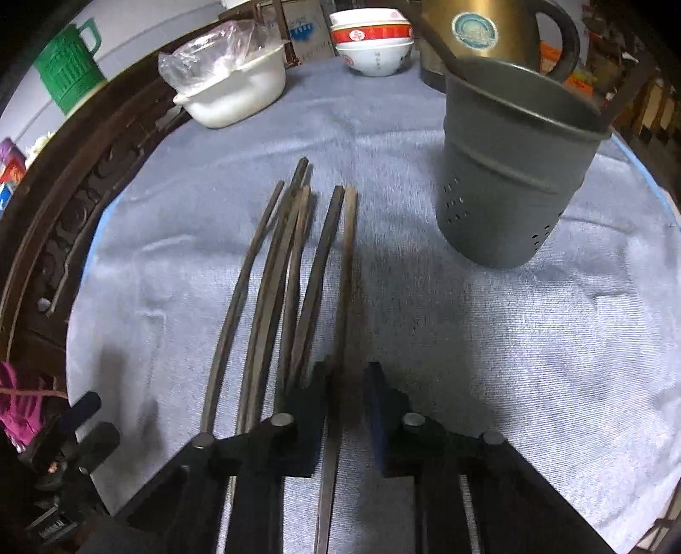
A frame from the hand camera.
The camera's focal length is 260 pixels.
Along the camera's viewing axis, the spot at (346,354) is 132mm out.
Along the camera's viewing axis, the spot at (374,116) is 218mm out.
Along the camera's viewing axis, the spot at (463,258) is 138mm out.
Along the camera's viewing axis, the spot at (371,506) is 99mm out.
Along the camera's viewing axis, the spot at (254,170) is 215mm out.
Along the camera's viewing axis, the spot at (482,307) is 125mm out.
